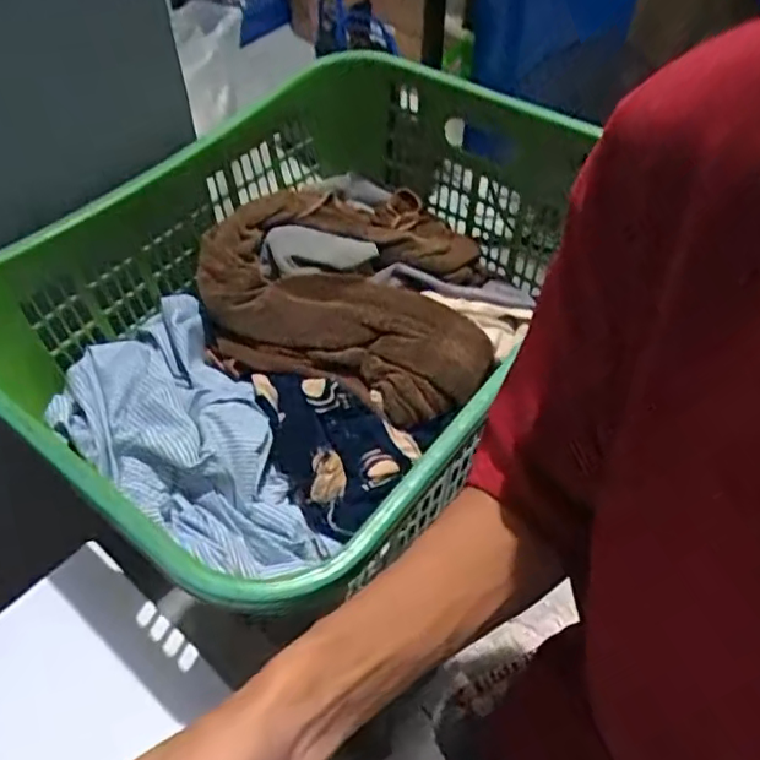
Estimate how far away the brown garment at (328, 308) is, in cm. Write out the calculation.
Edge pixels: (198, 261), (478, 261)
Physical size ~ 30.0 cm
Apparent size = 478 - 198 = 280 px
Focal length ~ 680 px
Distance from the camera = focal length * physical size / apparent size = 680 * 30.0 / 280 = 72.9 cm
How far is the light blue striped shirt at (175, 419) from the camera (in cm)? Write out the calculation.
Edge pixels: (162, 300), (328, 559)
Physical size ~ 28.1 cm
Apparent size = sqrt((328 - 162)**2 + (559 - 300)**2) = 308 px
Distance from the camera = focal length * physical size / apparent size = 680 * 28.1 / 308 = 62.0 cm
